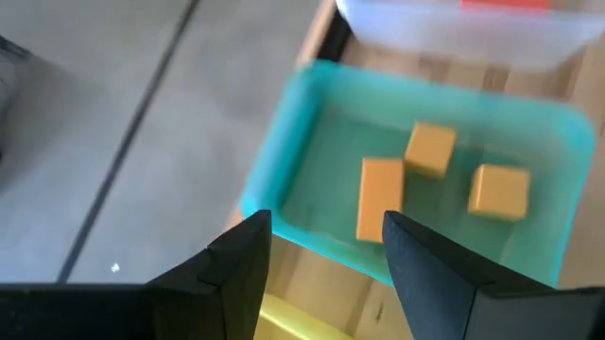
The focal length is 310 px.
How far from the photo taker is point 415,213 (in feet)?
0.778

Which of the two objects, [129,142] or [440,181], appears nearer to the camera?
[440,181]

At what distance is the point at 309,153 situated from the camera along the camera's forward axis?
10.86 inches

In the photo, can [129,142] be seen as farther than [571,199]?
Yes

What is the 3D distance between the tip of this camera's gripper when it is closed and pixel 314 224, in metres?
0.153

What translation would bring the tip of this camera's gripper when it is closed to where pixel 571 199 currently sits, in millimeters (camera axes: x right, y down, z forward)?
(128, -5, 47)

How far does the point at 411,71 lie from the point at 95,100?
1.976 metres

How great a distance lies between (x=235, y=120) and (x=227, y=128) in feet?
0.178

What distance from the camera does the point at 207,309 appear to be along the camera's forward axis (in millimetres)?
49

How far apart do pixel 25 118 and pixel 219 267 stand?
2.563 meters

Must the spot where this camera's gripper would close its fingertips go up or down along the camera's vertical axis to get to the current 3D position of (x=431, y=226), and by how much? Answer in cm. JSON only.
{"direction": "down", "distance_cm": 2.2}

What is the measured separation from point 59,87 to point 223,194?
1453mm

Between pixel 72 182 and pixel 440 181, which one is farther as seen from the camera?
pixel 72 182

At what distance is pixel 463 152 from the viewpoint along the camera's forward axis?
236 millimetres

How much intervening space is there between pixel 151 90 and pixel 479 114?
1.719 m

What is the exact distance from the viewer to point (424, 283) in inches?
3.08

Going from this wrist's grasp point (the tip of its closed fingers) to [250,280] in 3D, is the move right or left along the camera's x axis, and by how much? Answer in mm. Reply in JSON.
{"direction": "left", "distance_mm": 23}

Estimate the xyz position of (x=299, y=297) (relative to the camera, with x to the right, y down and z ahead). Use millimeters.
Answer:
(-4, 103, 250)

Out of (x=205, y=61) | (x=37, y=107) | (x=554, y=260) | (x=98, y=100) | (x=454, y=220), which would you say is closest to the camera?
(x=554, y=260)

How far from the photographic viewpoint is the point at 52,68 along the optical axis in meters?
1.951

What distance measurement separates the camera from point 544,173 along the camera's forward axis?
204 mm

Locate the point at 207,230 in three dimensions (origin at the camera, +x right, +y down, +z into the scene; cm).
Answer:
(-40.4, 24.2, 127.2)

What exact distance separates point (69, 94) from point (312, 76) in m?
2.166

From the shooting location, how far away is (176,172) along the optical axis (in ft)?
4.613

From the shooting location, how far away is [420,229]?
3.49 inches

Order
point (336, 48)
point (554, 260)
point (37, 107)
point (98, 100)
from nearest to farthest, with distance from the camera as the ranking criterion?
point (554, 260) → point (336, 48) → point (98, 100) → point (37, 107)

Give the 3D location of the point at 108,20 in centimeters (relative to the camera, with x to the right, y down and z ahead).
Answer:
(-122.5, -95.2, 188.9)
